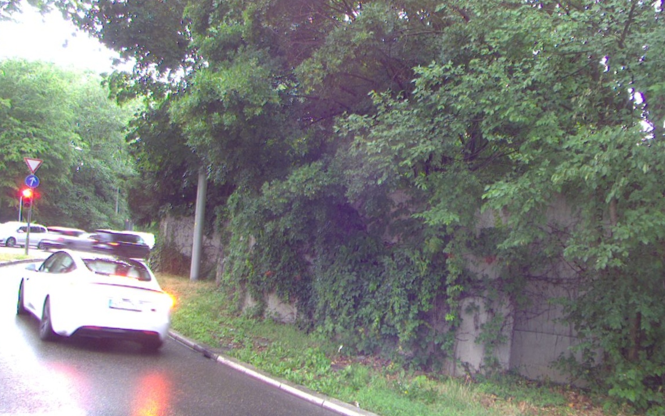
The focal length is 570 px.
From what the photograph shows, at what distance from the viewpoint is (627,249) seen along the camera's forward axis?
20.6ft

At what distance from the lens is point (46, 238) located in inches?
1469

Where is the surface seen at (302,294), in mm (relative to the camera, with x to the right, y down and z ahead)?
(-678, 1923, 13180)

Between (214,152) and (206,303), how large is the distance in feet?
20.7

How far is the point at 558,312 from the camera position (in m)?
9.84

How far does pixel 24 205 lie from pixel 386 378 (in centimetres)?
5961

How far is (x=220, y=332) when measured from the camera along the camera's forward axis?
38.8 feet

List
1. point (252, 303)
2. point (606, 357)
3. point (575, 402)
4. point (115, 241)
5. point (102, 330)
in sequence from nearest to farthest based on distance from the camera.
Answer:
point (575, 402) < point (102, 330) < point (606, 357) < point (252, 303) < point (115, 241)

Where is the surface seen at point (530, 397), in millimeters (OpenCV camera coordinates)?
(2808, 2567, 7804)

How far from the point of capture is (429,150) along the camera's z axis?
21.9 feet

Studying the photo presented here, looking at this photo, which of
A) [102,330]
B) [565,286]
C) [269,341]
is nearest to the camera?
[102,330]

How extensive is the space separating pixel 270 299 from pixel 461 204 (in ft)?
23.4

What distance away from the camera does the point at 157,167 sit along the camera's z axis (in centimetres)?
2596

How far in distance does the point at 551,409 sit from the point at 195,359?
578cm

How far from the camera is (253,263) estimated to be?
1402 cm

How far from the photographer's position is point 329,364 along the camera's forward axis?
351 inches

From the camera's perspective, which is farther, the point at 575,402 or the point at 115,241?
the point at 115,241

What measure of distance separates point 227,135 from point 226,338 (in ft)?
12.4

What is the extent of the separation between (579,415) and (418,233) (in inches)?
146

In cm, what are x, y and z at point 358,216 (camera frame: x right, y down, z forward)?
(48, 16, 1059)

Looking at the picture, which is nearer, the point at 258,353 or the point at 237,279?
the point at 258,353

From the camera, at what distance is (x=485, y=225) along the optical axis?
30.6 feet

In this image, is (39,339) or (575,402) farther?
(39,339)
